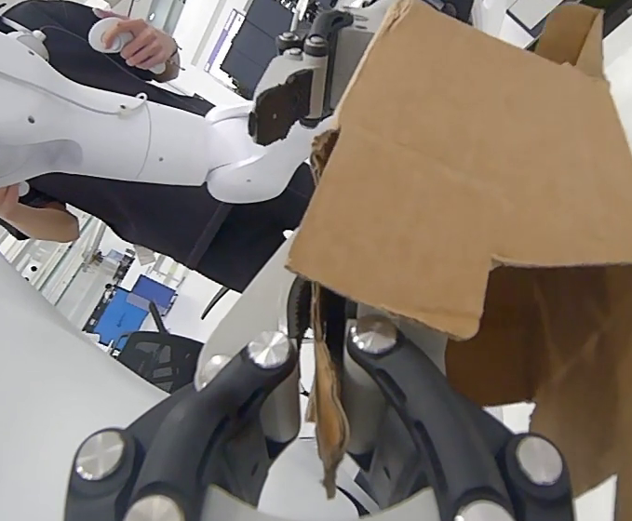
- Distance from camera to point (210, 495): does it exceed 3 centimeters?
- yep
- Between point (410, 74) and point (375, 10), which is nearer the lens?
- point (410, 74)
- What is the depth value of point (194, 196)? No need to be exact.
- 82 centimeters
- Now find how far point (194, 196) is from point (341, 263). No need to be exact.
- 78 centimeters
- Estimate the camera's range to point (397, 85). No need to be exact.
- 10 centimeters
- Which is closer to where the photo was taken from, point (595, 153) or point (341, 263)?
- point (341, 263)
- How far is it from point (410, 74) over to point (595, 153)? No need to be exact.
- 5 centimeters
